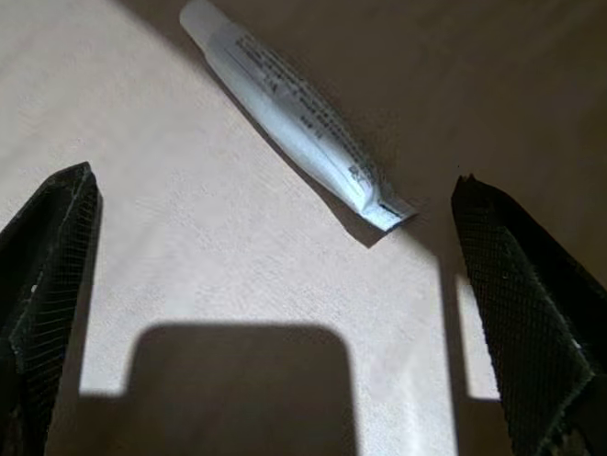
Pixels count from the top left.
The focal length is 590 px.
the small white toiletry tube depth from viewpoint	0.14 meters
